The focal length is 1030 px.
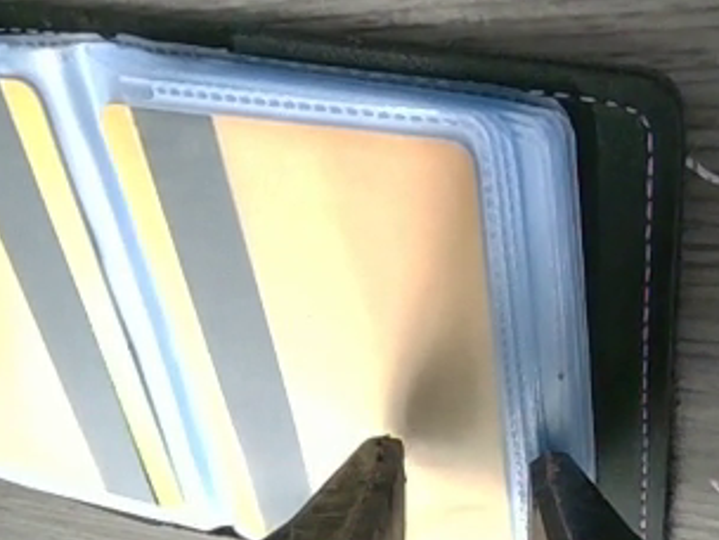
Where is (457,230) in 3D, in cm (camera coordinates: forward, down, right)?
(12.7, -0.5, 1.2)

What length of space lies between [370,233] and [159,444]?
7.1 cm

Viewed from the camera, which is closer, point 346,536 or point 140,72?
point 346,536

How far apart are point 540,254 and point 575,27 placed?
27 mm

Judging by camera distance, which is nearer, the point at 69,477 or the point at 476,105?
the point at 476,105

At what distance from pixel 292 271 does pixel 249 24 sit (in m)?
0.03

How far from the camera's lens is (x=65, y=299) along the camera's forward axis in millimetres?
173

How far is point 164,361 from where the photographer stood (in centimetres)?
17.0

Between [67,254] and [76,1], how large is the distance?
3.9 cm

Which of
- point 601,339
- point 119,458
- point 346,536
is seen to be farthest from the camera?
point 119,458

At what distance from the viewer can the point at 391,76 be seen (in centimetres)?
12.9

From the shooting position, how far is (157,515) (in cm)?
19.8

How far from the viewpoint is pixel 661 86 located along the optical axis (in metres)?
0.11

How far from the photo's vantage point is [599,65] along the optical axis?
0.382 feet

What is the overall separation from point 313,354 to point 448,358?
0.02 metres

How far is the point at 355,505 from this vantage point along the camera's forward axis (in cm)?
11.7

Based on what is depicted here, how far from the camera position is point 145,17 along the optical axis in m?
0.15

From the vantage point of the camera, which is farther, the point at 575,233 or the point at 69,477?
the point at 69,477

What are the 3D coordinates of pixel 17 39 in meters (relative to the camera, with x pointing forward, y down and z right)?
(0.152, -0.032, -0.047)

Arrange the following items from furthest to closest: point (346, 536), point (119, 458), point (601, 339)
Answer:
point (119, 458), point (601, 339), point (346, 536)

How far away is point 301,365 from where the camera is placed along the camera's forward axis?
15.4cm

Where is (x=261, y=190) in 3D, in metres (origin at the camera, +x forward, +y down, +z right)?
(0.140, -0.010, -0.012)

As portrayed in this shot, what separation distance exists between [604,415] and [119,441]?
9.3cm
